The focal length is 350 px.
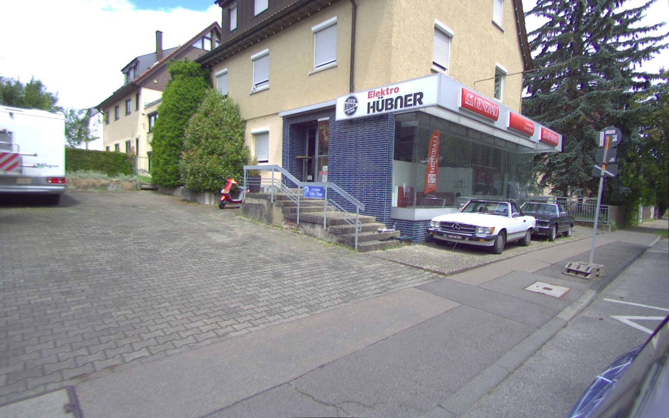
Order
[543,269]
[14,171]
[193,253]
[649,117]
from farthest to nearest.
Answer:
[649,117] → [14,171] → [543,269] → [193,253]

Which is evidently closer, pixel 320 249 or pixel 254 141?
pixel 320 249

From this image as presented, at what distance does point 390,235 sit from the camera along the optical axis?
908cm

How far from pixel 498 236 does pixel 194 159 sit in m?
11.0

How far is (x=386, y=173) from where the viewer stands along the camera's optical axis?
9.55 meters

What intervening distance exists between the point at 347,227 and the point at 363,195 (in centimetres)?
202

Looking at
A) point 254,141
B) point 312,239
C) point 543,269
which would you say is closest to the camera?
point 543,269

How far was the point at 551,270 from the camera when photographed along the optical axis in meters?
6.98

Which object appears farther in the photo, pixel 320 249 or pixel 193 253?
pixel 320 249

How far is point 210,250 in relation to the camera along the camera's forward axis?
22.0ft

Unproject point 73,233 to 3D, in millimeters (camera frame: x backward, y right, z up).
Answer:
(-7216, -5352, -567)

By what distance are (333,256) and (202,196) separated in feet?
28.4

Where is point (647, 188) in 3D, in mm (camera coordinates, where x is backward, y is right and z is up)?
(-23268, 21348, 1031)

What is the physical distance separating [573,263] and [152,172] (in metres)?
16.4

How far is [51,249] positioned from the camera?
595 cm

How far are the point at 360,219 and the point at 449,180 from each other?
5.57m

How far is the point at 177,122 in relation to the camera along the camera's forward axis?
15506 millimetres

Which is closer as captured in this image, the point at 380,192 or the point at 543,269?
the point at 543,269

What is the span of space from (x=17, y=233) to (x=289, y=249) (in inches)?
211

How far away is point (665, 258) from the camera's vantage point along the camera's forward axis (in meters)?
9.91

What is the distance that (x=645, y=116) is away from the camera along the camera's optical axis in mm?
18571

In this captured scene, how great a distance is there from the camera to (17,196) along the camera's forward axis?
9.99 metres

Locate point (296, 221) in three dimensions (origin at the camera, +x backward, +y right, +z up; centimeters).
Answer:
(-960, -93, -43)
